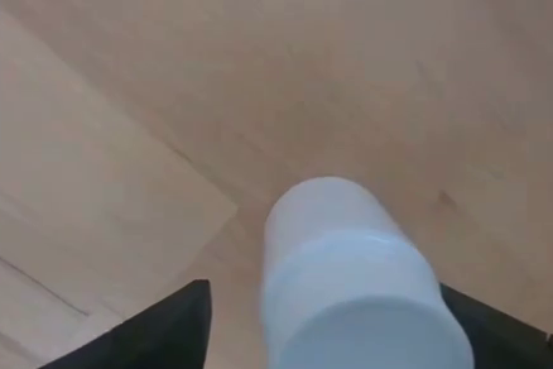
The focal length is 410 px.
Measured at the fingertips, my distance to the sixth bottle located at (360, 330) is 4.0 centimeters.
